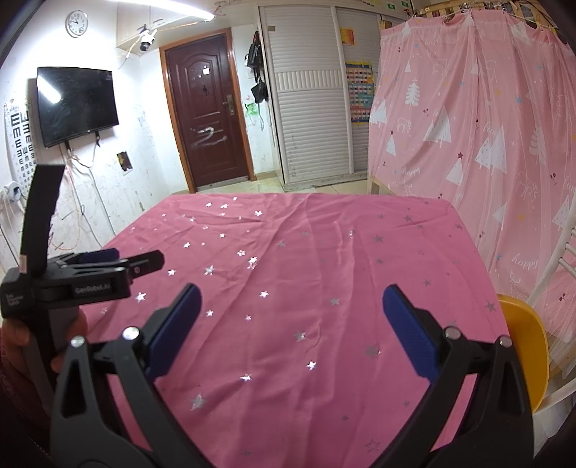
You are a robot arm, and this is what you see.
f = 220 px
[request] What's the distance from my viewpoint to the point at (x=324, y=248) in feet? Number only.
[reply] 0.8
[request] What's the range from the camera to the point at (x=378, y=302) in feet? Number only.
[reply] 0.6
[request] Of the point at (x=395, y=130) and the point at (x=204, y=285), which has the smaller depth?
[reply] point at (x=204, y=285)
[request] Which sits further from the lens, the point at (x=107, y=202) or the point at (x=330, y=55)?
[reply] point at (x=330, y=55)
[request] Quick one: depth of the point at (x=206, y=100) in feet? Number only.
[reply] 7.3
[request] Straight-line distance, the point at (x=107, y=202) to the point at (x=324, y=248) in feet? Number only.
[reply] 6.0
